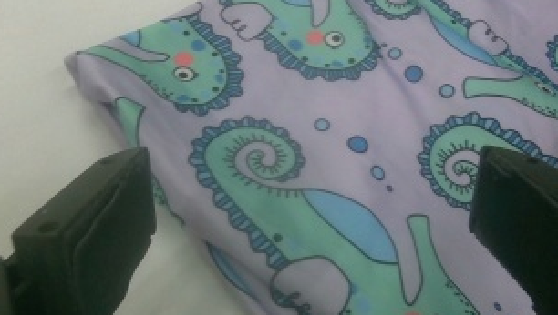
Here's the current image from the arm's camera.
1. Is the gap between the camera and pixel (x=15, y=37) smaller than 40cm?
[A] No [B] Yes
B
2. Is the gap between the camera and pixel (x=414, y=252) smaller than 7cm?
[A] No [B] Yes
A
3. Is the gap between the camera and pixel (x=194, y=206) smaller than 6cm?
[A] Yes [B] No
B
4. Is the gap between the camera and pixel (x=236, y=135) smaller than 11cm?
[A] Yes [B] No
B
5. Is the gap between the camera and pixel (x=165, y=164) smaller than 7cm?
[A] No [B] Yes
A
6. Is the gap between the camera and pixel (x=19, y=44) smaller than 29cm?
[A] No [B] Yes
B
